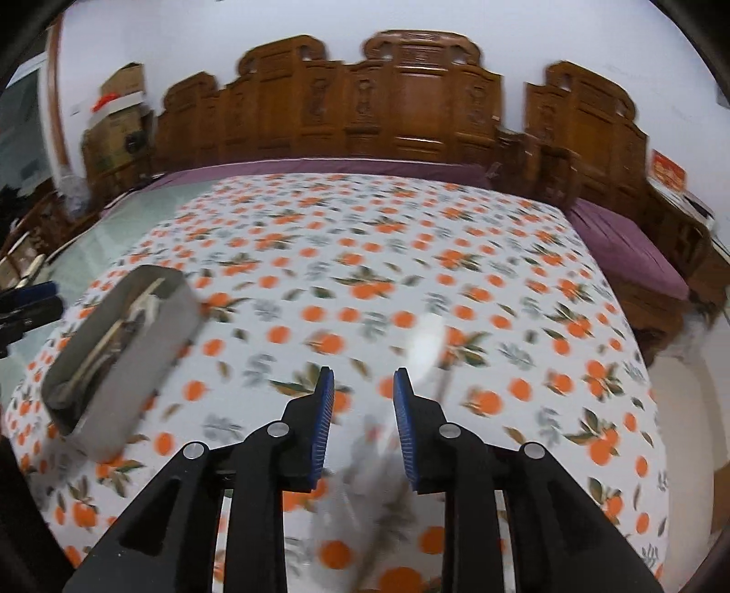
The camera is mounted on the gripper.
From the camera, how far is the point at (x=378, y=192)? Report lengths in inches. ~19.6 in
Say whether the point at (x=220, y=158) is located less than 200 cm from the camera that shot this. yes
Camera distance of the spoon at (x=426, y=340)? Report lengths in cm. ~24.5 cm
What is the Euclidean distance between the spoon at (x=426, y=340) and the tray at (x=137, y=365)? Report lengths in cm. ~25.8 cm
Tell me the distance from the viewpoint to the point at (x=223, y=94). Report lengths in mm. ~1085 mm
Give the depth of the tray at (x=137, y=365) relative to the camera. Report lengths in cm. ~17.8 cm
